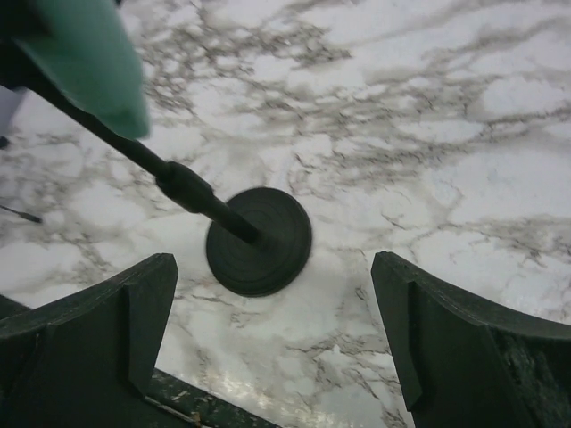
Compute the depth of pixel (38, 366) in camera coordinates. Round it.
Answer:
7 cm
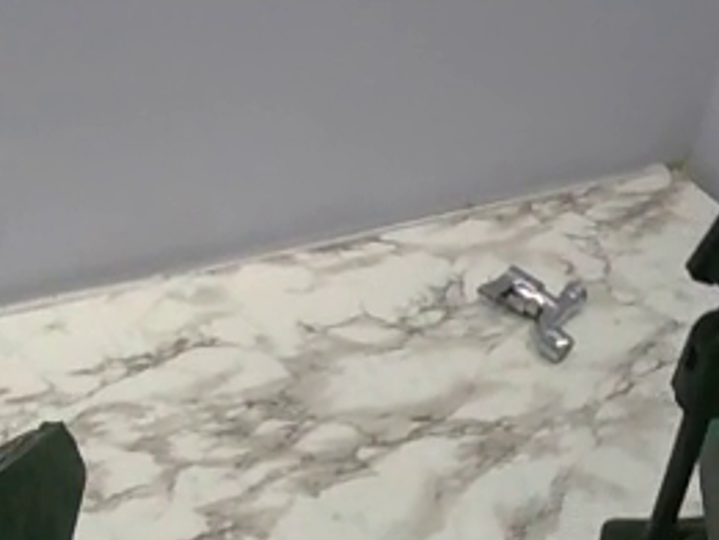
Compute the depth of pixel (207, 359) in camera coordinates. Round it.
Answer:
75 cm
